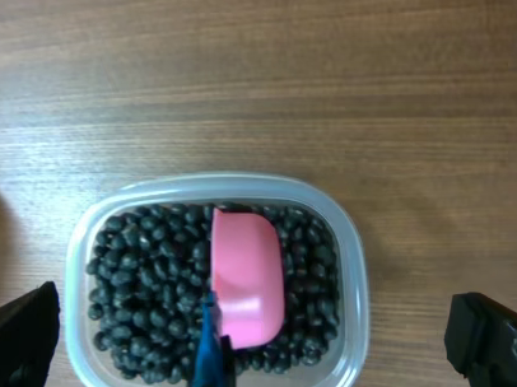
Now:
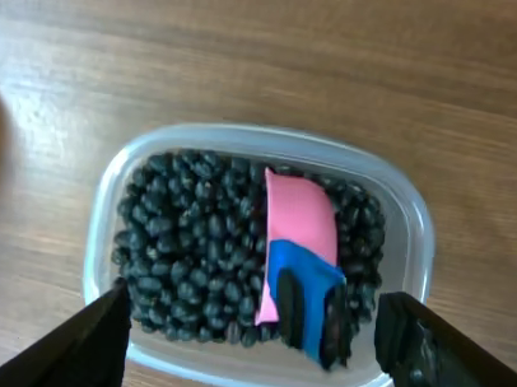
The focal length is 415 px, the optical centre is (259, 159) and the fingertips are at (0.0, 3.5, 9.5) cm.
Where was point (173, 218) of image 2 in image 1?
[132, 269]
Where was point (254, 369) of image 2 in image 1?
out of view
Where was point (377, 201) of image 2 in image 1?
[320, 220]
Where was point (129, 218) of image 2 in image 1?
[98, 276]
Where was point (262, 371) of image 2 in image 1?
out of view
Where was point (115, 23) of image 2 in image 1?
[83, 113]
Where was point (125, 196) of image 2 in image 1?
[93, 258]
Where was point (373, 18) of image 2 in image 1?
[296, 59]
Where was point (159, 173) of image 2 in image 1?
[117, 232]
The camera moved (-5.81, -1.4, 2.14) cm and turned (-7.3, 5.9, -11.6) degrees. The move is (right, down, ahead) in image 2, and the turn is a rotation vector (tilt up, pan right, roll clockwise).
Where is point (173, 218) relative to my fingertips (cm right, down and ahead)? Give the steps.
Match in image 1: (132, 269)
Lens distortion: small
With the camera's turn undone = (132, 269) rotated by (7.3, -5.9, 11.6) degrees = (72, 185)
Disparity in x = 72 − 173 = -101 px
Pixels from centre = 72 − 259 = -187 px
Depth = (focal length × move right − pixels from centre × move ahead) / disparity = (415 × (-5.81) − (-187) × 2.14) / (-101) = (-2411.15 − (-400.18)) / (-101) = -2010.97 / (-101) = 19.9 cm
Right of the camera = (x − centre x) × depth / focal length = (173 − 259) × 19.9 / 415 = -4.1 cm
Down from the camera = (y − centre y) × depth / focal length = (218 − 159) × 19.9 / 415 = 2.8 cm
Offset = (right, down, depth) − fingertips = (-4.1, 2.8, 19.9) − (0.0, 3.5, 9.5) = (-4.1, -0.7, 10.4) cm
Between the fingers? no
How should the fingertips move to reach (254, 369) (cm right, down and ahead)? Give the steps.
Match in image 1: out of view, so can't triangulate
Depth by eye ≈ 19.7 cm
Right of the camera = (x − centre x) × depth / focal length = (254 − 259) × 19.7 / 415 = -0.2 cm
Down from the camera = (y − centre y) × depth / focal length = (369 − 159) × 19.7 / 415 = 10.0 cm
Offset = (right, down, depth) − fingertips = (-0.2, 10.0, 19.7) − (0.0, 3.5, 9.5) = (-0.2, 6.5, 10.2) cm
Between the fingers? no
